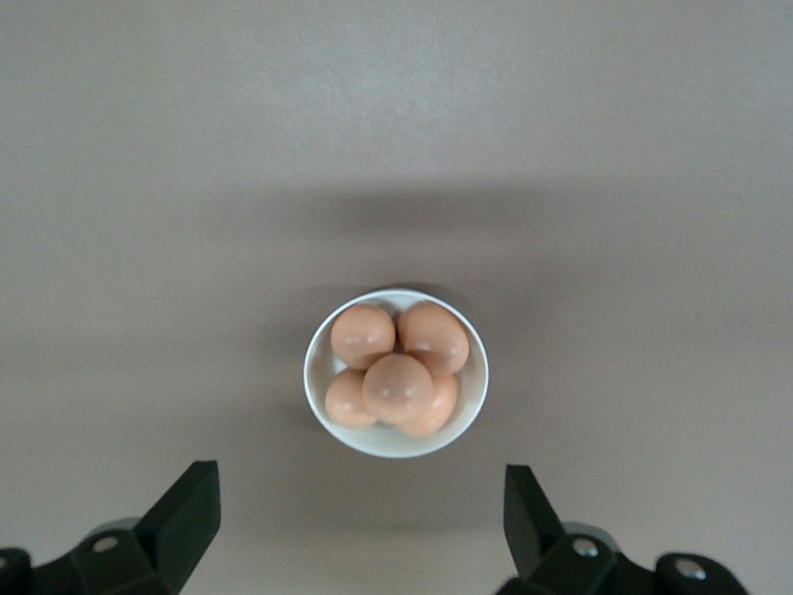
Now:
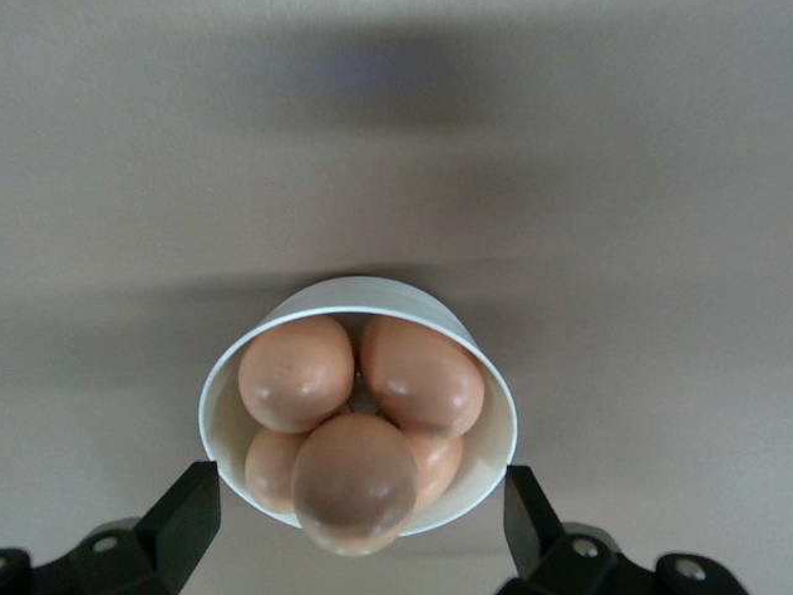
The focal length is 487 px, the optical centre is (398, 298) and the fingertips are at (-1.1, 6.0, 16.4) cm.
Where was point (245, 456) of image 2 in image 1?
[326, 392]
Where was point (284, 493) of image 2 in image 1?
[352, 410]
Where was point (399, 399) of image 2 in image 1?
[421, 349]
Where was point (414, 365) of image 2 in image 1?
[430, 331]
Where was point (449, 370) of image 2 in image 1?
[450, 333]
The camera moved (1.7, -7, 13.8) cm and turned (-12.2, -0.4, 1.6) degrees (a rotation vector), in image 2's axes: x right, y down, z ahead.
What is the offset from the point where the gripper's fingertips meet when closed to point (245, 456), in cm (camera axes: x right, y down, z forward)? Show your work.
Match in image 1: (326, 392)
Lens distortion: small
Without the rotation = (326, 392) rotated by (12.2, 0.4, -1.6) degrees = (332, 289)
Parallax in y = 289 - 456 = -167 px
Pixels from centre = 289 - 298 = -9 px
Depth = (focal length * move down - pixels from centre * move ahead) / parallax = (487 * (-7) - (-9) * 13.8) / (-167) = (-3409 - (-124.2)) / (-167) = -3284.8 / (-167) = 19.7 cm
Right of the camera = (x - centre x) * depth / focal length = (245 - 398) * 19.7 / 487 = -6.2 cm
Down from the camera = (y - centre y) * depth / focal length = (456 - 298) * 19.7 / 487 = 6.4 cm
From the fingertips = (right, down, depth) - fingertips = (-6.2, 6.4, 19.7) - (-1.1, 6.0, 16.4) = (-5.1, 0.4, 3.3) cm
Between the fingers? no
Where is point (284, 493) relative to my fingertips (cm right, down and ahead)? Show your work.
Match in image 1: (352, 410)
Lens distortion: small
Without the rotation = (352, 410) rotated by (12.2, 0.4, -1.6) degrees = (358, 306)
Parallax in y = 306 - 493 = -187 px
Pixels from centre = 306 - 298 = 8 px
Depth = (focal length * move down - pixels from centre * move ahead) / parallax = (487 * (-7) - 8 * 13.8) / (-187) = (-3409 - 110.4) / (-187) = -3519.4 / (-187) = 18.8 cm
Right of the camera = (x - centre x) * depth / focal length = (284 - 398) * 18.8 / 487 = -4.4 cm
Down from the camera = (y - centre y) * depth / focal length = (493 - 298) * 18.8 / 487 = 7.5 cm
From the fingertips = (right, down, depth) - fingertips = (-4.4, 7.5, 18.8) - (-1.1, 6.0, 16.4) = (-3.3, 1.5, 2.4) cm
Between the fingers? no
